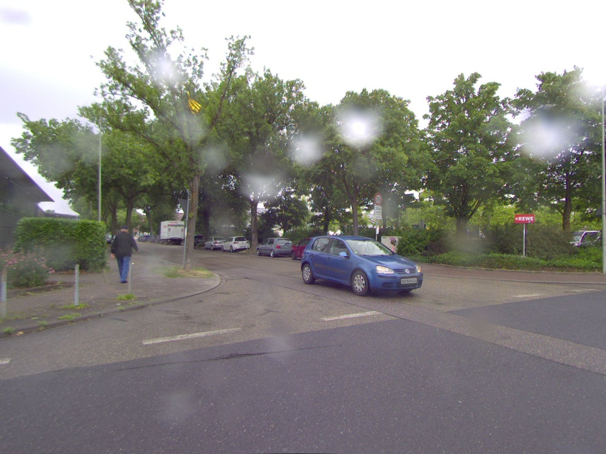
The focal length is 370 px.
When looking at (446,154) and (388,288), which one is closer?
(388,288)

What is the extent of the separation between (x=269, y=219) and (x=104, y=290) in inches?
1158

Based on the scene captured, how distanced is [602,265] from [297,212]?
81.3ft

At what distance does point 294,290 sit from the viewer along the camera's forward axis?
9.69m

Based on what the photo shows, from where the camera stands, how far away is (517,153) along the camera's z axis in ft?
72.3

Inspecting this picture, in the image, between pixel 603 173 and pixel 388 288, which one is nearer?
pixel 388 288

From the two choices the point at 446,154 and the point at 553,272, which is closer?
the point at 553,272

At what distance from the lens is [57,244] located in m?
12.6

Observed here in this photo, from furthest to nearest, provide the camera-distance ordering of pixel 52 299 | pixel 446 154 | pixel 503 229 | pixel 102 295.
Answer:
pixel 446 154
pixel 503 229
pixel 102 295
pixel 52 299

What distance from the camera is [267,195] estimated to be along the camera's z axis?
126 feet

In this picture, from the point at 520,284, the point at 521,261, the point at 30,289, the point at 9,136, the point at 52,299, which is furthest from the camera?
the point at 9,136

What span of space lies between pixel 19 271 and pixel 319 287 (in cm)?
756

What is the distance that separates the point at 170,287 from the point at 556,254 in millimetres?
17615

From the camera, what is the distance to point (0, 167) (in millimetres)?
21259

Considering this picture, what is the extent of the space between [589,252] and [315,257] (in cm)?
1513

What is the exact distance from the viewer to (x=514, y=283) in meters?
11.8

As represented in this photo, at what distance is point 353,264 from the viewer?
956 cm

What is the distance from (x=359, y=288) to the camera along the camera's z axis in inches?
366

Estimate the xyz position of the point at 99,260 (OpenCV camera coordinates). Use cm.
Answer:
(-782, 126, 1426)

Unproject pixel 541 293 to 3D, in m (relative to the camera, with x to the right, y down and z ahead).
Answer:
(6.22, 1.66, 9.79)

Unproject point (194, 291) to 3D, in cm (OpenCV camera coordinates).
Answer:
(-283, 162, 964)

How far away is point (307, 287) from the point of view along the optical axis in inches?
404

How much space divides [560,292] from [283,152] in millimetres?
22887
